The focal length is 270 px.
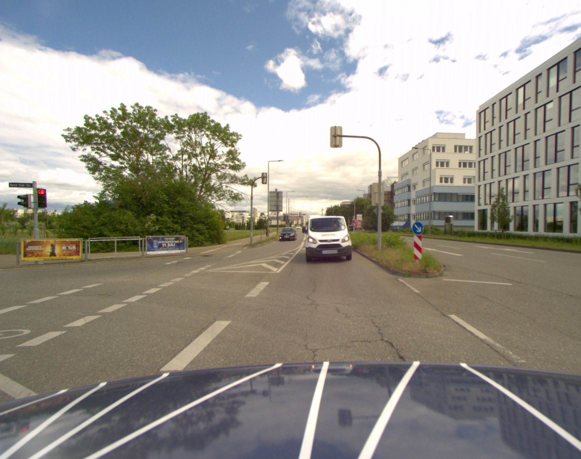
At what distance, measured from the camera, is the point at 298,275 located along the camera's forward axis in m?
8.99

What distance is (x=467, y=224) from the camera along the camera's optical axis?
1949 inches

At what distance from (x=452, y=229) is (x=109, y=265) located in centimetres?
4462

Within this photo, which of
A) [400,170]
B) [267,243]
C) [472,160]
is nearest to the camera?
[267,243]

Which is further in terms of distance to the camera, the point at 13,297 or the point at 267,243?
the point at 267,243

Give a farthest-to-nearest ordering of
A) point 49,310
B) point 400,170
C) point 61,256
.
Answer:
point 400,170
point 61,256
point 49,310

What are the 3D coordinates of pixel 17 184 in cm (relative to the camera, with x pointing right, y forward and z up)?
(-1111, 1279, 186)

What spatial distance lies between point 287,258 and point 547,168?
29522 mm

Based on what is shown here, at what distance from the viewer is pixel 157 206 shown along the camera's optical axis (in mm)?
20614

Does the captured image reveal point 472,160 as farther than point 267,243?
Yes

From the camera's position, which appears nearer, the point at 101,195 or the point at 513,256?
the point at 513,256

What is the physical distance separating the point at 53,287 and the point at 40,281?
1512 millimetres

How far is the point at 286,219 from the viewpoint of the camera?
68127 mm

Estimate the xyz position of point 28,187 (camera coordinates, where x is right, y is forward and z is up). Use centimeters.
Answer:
(-1081, 1290, 177)

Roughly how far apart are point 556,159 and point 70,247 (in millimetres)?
38332

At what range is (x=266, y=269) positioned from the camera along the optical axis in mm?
10557

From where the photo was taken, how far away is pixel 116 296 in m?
7.42

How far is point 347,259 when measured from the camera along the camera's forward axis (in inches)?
467

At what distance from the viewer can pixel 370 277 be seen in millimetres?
7968

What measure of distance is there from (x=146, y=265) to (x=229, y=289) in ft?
22.8

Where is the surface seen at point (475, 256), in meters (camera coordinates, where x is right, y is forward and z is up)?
(8.82, 11.58, -1.31)

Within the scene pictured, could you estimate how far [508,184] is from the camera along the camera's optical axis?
2969 cm

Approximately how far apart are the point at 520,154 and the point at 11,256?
1820 inches
